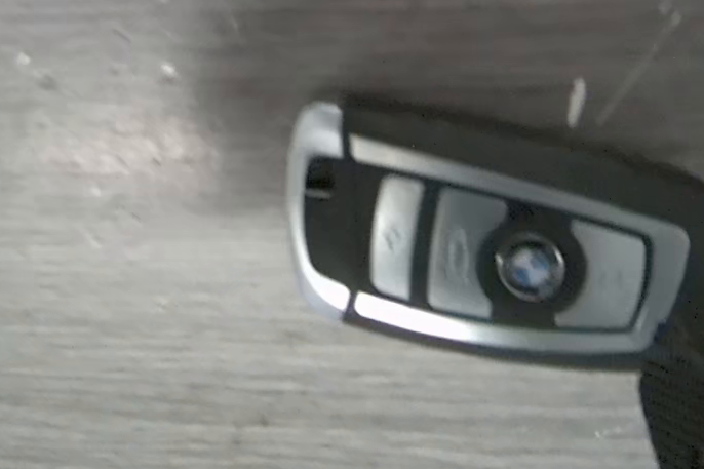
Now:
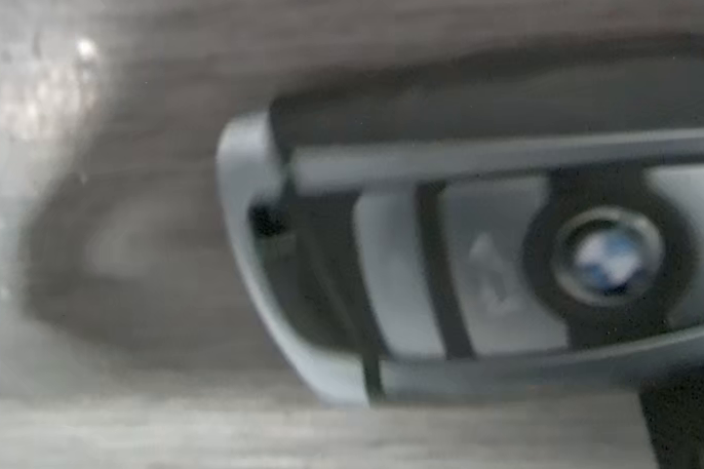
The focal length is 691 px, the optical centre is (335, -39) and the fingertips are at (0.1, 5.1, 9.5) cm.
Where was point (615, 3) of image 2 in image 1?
[521, 56]
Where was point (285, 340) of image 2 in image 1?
[305, 264]
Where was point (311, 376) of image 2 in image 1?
[316, 289]
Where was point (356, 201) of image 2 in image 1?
[385, 179]
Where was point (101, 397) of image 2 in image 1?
[156, 327]
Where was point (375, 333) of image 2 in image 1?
[366, 271]
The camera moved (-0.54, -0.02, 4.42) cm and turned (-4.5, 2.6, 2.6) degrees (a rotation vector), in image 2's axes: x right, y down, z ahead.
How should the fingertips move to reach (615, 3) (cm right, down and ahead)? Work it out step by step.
Match in image 1: (521, 56)
Lens distortion: small
Without the rotation = (521, 56) rotated by (4.5, -2.6, -2.6) degrees = (489, -7)
Shift in x = 489 - 615 = -126 px
Pixels from centre = 489 - 335 = 154 px
Depth = (focal length × move right - pixels from centre × move ahead) / shift = (691 × (-0.54) - 154 × 4.42) / (-126) = (-373.14 - 680.68) / (-126) = -1053.82 / (-126) = 8.4 cm
Right of the camera = (x - centre x) × depth / focal length = (615 - 335) × 8.4 / 691 = 3.4 cm
Down from the camera = (y - centre y) × depth / focal length = (3 - (-39)) × 8.4 / 691 = 0.5 cm
Offset = (right, down, depth) - fingertips = (3.4, 0.5, 8.4) - (0.1, 5.1, 9.5) = (3.3, -4.6, -1.1) cm
Between the fingers? no
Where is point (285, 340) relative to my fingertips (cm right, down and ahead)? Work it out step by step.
Match in image 1: (305, 264)
Lens distortion: small
Without the rotation = (305, 264) rotated by (4.5, -2.6, -2.6) degrees = (287, 204)
Shift in y = 204 - 340 = -136 px
Pixels from centre = 204 - (-39) = 243 px
Depth = (focal length × move down - pixels from centre × move ahead) / shift = (691 × (-0.02) - 243 × 4.42) / (-136) = (-13.82 - 1074.06) / (-136) = -1087.88 / (-136) = 8.0 cm
Right of the camera ≈ -0.6 cm
Down from the camera ≈ 4.1 cm
Offset = (right, down, depth) - fingertips = (-0.6, 4.1, 8.0) - (0.1, 5.1, 9.5) = (-0.7, -1.0, -1.5) cm
Between the fingers? maybe
